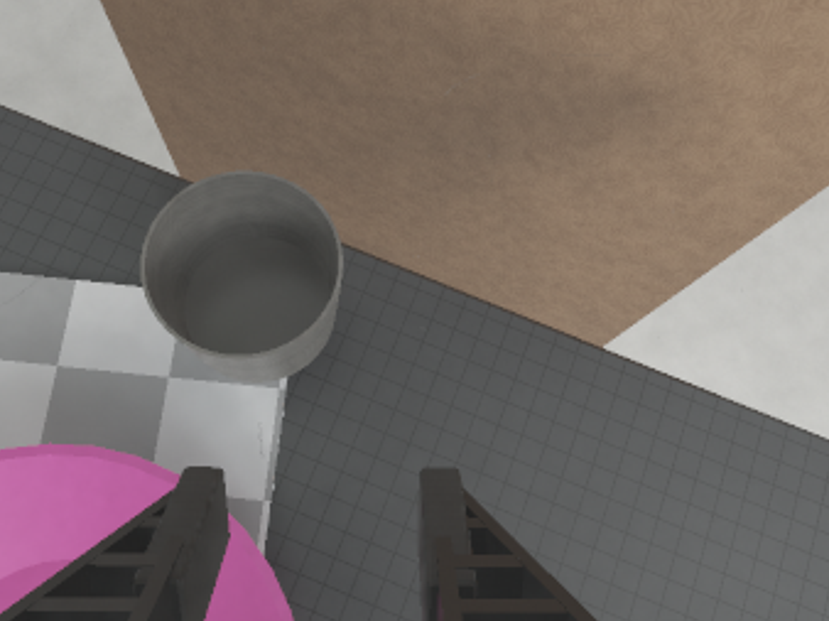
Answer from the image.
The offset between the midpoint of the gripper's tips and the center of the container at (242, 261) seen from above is 7.1cm.
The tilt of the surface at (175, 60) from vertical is 0 degrees.
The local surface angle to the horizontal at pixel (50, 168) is 0 degrees.
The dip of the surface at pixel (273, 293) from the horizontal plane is 0 degrees.
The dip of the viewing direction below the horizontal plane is 72 degrees.
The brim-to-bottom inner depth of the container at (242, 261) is 4.1cm.
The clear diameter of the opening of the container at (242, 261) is 5.2cm.
